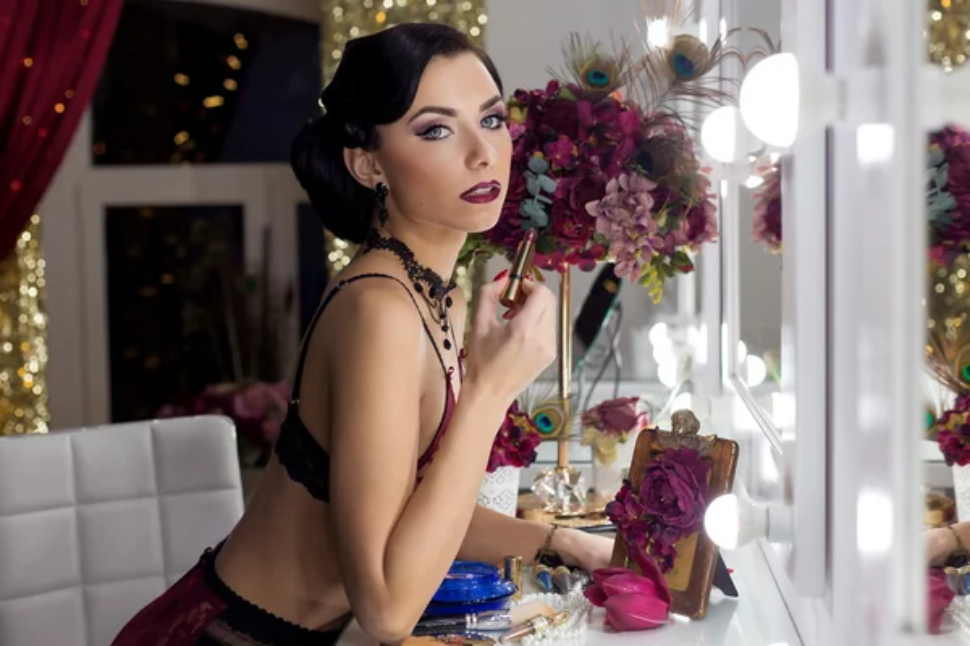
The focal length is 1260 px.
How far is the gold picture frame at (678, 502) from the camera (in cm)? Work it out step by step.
Endpoints: (679, 410), (681, 615)
Actual size ≈ 22.2 cm
Size in pixels = √((681 − 679)² + (615 − 410)²) = 205 px
Distance from the camera = focal length × actual size ÷ size in pixels = 1260 × 22.2 ÷ 205 = 136.4 cm
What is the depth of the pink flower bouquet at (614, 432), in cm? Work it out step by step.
Endpoints: (611, 398), (611, 464)
Actual size ≈ 10.2 cm
Size in pixels = 464 − 398 = 66 px
Distance from the camera = focal length × actual size ÷ size in pixels = 1260 × 10.2 ÷ 66 = 194.7 cm
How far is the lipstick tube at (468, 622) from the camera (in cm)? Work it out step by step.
Endpoints: (413, 631), (511, 621)
Actual size ≈ 10.1 cm
Size in pixels = √((511 − 413)² + (631 − 621)²) = 99 px
Distance from the camera = focal length × actual size ÷ size in pixels = 1260 × 10.1 ÷ 99 = 128.5 cm
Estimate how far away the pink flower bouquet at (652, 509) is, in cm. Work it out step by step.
Endpoints: (698, 451), (630, 550)
Actual size ≈ 13.3 cm
Size in pixels = √((698 − 630)² + (550 − 451)²) = 120 px
Distance from the camera = focal length × actual size ÷ size in pixels = 1260 × 13.3 ÷ 120 = 139.7 cm
